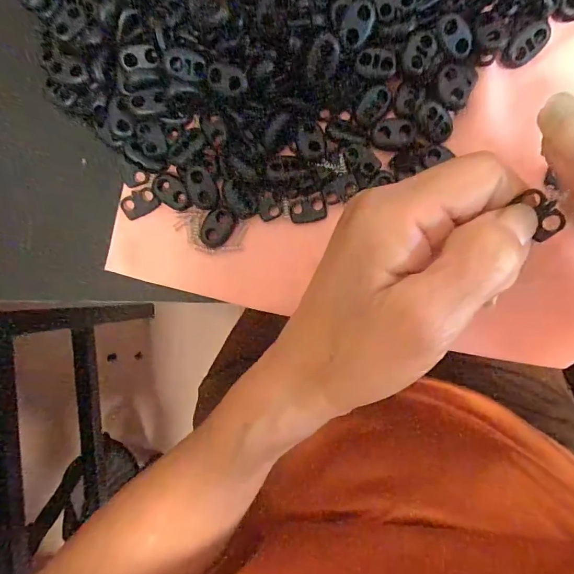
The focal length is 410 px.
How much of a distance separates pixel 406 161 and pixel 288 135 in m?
0.06

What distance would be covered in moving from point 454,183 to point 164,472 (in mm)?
186

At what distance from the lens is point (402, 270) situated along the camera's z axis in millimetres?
135

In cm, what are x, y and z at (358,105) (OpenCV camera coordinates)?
(3.4, -8.6, 19.6)

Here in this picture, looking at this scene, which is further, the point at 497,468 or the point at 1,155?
the point at 497,468

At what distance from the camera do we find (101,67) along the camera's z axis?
20.3cm

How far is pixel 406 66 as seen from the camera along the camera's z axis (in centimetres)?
19.4

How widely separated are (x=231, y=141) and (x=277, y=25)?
5.5 cm

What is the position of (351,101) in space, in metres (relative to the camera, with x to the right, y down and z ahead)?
(0.030, -0.088, 0.195)

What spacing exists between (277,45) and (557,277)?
177 mm

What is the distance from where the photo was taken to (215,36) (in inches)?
7.62

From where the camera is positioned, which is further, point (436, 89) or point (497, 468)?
point (497, 468)

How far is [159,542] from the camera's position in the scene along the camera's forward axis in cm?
19.5

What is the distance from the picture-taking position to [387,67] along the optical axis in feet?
0.64

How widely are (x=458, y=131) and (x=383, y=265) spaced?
108mm

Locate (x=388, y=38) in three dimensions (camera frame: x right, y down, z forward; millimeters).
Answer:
(47, -115, 191)

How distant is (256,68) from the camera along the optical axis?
19.3 cm

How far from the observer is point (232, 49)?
0.632ft

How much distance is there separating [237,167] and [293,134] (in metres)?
0.03

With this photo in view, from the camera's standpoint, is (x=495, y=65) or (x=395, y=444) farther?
(x=395, y=444)

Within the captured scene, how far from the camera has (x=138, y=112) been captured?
0.656 feet
